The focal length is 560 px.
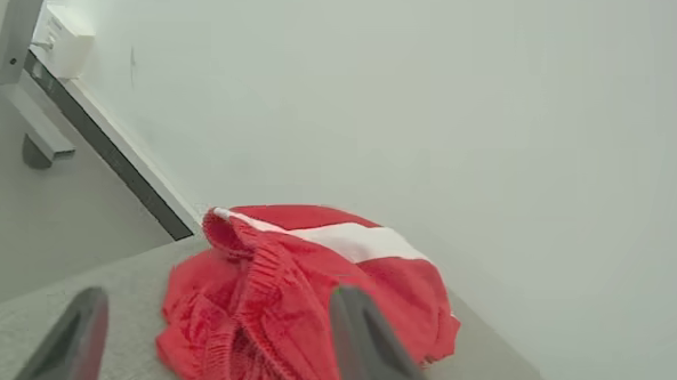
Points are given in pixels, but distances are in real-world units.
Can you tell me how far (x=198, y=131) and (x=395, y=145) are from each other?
0.978ft

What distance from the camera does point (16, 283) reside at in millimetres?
614

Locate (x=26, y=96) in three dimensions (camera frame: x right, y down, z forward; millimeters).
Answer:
(-480, -154, 823)

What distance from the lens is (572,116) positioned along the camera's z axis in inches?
25.03

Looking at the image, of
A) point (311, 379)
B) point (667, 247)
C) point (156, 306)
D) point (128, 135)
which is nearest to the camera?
point (311, 379)

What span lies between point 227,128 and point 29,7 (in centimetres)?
32.6

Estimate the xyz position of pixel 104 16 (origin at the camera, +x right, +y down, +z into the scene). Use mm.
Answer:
(-367, -278, 879)

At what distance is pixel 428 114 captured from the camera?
0.692 meters

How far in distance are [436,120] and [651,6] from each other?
21.1cm

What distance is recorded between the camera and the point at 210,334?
0.879 ft

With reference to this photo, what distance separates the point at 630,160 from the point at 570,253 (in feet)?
0.349

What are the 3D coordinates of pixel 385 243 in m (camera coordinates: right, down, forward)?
(0.031, 0.037, 0.392)

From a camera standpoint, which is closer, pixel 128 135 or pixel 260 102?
pixel 260 102

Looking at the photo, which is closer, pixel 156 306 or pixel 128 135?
pixel 156 306

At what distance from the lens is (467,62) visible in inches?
26.41

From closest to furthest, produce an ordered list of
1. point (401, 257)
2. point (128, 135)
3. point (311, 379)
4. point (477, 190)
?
1. point (311, 379)
2. point (401, 257)
3. point (477, 190)
4. point (128, 135)

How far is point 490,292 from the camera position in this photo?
2.247ft

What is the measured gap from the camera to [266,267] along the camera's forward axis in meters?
0.278

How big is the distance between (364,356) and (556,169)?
0.601 m

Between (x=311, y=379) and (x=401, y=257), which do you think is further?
(x=401, y=257)

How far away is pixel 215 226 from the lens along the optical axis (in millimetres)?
331

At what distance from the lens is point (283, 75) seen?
76.1cm

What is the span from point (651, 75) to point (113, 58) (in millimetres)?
709
